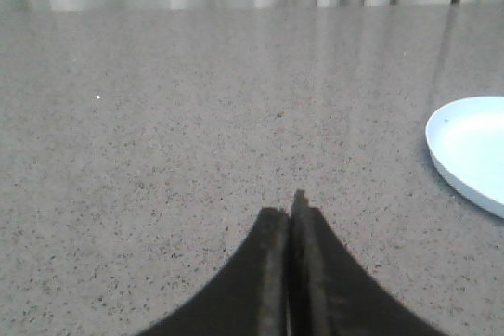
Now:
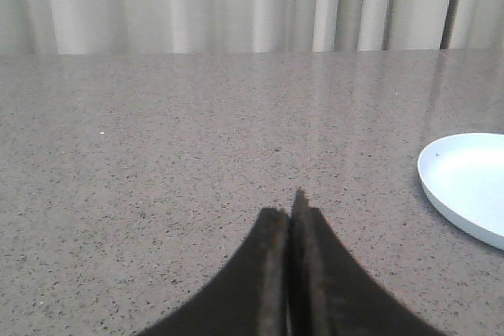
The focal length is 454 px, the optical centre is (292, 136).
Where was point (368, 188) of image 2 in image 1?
[374, 156]
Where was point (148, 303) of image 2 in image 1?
[147, 279]
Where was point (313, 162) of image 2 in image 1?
[316, 128]
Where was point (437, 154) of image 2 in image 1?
[446, 119]
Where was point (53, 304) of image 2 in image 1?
[50, 280]
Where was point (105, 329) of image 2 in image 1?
[104, 305]
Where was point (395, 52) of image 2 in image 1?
[404, 7]
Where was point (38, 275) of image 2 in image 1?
[35, 249]
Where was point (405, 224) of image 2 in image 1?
[411, 194]
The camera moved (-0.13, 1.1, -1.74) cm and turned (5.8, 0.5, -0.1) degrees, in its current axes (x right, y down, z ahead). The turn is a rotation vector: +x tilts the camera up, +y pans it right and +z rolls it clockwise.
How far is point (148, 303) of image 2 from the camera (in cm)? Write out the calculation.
Match in image 1: (147, 279)
Lens distortion: small
Without the rotation = (147, 279) rotated by (-5.8, -0.5, 0.1) degrees = (137, 332)
Parallax in y = 332 − 303 = 29 px
Pixels from centre = 332 − 136 = 196 px
Depth = (focal length × move down − pixels from centre × move ahead) ÷ parallax = (454 × 1.1 − 196 × (-1.74)) ÷ 29 = (499.4 − (-341.04)) ÷ 29 = 840.44 ÷ 29 = 29.0 cm
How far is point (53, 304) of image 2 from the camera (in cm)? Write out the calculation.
Match in image 1: (50, 280)
Lens distortion: small
Without the rotation = (50, 280) rotated by (-5.8, -0.5, 0.1) degrees = (35, 333)
Parallax in y = 333 − 304 = 29 px
Pixels from centre = 333 − 136 = 197 px
Depth = (focal length × move down − pixels from centre × move ahead) ÷ parallax = (454 × 1.1 − 197 × (-1.74)) ÷ 29 = (499.4 − (-342.78)) ÷ 29 = 842.18 ÷ 29 = 29.0 cm
